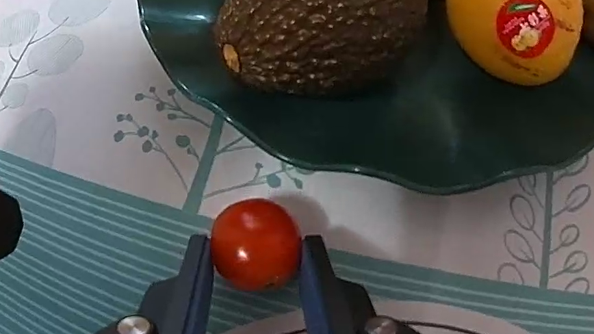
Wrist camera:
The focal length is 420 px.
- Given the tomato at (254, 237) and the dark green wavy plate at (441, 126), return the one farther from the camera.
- the dark green wavy plate
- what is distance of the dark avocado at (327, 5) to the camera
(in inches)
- 4.2 in
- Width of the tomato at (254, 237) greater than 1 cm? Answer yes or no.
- yes
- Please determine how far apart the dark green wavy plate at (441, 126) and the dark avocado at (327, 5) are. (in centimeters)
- 6.1 cm
